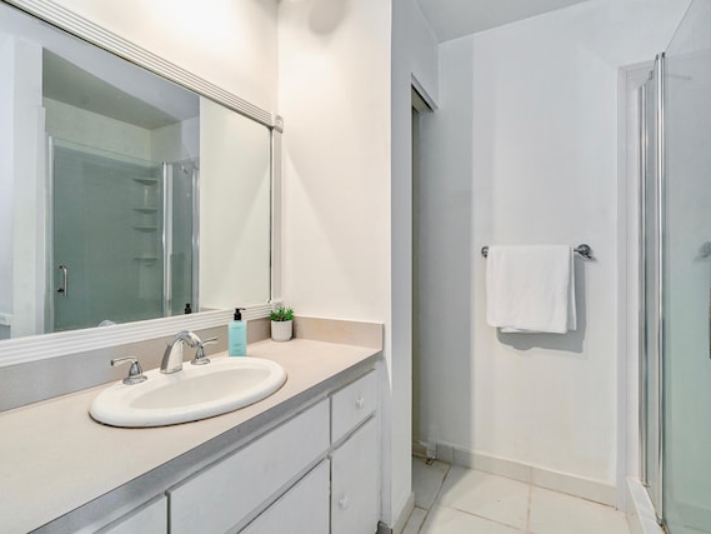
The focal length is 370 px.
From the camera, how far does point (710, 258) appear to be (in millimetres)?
1039

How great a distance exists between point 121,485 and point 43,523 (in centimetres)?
10

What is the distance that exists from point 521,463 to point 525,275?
941 millimetres

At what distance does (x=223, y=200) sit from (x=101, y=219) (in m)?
0.45

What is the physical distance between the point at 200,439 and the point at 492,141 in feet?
5.90

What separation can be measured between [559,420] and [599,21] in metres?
1.85

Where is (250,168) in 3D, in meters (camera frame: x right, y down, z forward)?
(-0.44, -0.42, 1.58)

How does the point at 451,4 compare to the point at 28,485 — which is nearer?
the point at 28,485

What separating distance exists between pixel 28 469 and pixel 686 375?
174cm

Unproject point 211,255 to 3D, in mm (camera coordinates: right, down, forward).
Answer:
(-549, -44, 1423)

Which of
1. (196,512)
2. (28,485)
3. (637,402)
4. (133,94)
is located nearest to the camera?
(28,485)

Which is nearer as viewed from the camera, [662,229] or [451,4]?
[662,229]

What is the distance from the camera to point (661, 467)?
4.43 feet

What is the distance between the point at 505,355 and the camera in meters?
1.86

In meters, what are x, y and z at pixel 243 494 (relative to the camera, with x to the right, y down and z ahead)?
(-0.25, 0.50, 0.82)

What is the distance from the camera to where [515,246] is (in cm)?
176

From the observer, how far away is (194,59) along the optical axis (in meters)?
1.31

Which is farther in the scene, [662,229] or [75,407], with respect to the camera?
[662,229]

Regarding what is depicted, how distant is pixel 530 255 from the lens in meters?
1.72

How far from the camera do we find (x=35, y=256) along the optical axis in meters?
0.95

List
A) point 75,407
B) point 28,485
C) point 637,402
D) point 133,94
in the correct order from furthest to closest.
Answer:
point 637,402 → point 133,94 → point 75,407 → point 28,485

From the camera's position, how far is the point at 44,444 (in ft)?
2.34

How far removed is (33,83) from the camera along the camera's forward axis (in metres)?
0.95
